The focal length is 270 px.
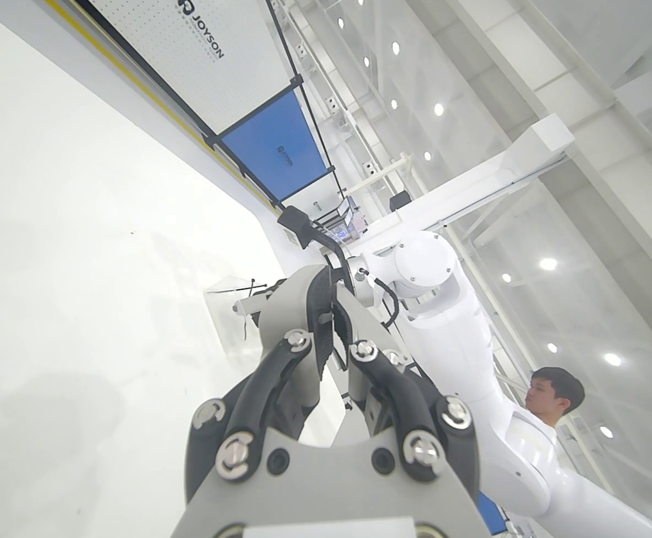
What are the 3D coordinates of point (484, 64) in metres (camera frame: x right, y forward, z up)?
(1.746, 2.835, 2.260)

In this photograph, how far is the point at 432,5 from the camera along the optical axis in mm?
3091

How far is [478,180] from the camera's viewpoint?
2.779m

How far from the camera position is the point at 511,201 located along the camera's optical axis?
334.0cm

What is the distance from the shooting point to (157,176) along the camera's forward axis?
380 mm

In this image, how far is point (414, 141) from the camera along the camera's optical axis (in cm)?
449.6

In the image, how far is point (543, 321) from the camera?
11.702 feet

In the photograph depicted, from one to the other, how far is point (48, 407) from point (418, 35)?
478.4 cm

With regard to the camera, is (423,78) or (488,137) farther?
(423,78)

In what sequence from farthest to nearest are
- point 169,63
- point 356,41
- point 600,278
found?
point 356,41
point 600,278
point 169,63

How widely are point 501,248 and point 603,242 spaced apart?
143.8cm

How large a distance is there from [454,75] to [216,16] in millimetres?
2955

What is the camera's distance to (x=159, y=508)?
0.164 m

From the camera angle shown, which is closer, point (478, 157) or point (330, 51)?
point (478, 157)

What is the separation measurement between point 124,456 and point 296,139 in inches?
111.87

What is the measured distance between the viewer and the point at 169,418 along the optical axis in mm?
211

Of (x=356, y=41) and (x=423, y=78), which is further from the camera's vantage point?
(x=356, y=41)

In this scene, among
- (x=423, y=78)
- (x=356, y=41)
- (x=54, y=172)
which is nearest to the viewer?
(x=54, y=172)

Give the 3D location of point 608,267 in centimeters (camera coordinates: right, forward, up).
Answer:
(289.7, 246.1, 2.8)

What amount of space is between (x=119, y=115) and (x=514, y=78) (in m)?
3.383

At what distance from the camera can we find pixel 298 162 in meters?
2.924

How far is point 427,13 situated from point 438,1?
234mm

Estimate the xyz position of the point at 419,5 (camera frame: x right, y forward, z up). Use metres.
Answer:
(1.177, 3.253, 3.318)
